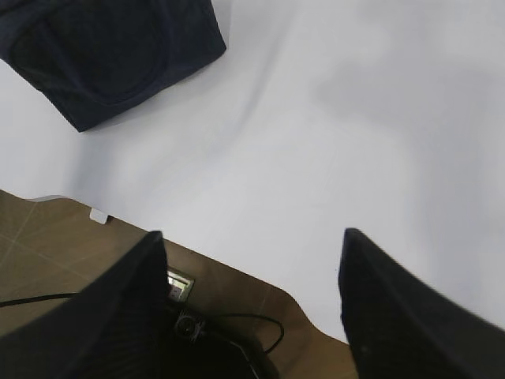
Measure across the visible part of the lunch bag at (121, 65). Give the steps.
Physical size ≈ 22.3 cm
Edge pixels: (10, 65), (205, 65)
Apparent size = 205 - 10 = 195 px
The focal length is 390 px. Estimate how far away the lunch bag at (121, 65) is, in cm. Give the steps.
Distance = focal length · physical size / apparent size = 390 · 22.3 / 195 = 44.6 cm
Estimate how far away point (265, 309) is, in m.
1.18
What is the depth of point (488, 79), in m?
0.48
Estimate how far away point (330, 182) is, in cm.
47.4
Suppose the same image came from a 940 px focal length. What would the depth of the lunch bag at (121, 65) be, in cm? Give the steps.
Distance = focal length · physical size / apparent size = 940 · 22.3 / 195 = 107.5 cm
